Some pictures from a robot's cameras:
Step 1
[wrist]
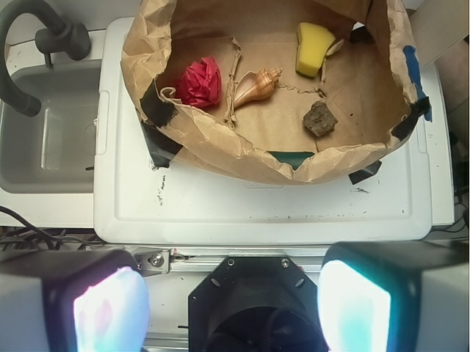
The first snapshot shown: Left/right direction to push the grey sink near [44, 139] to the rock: right.
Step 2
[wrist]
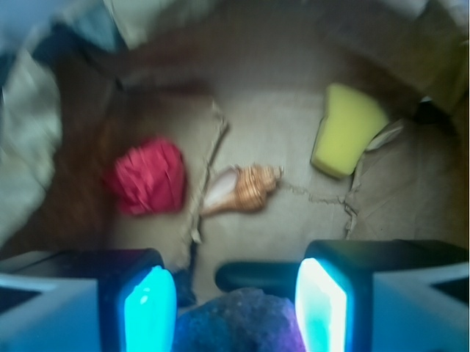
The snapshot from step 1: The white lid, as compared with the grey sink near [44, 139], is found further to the right in the image.
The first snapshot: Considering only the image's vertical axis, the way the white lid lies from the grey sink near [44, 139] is down.
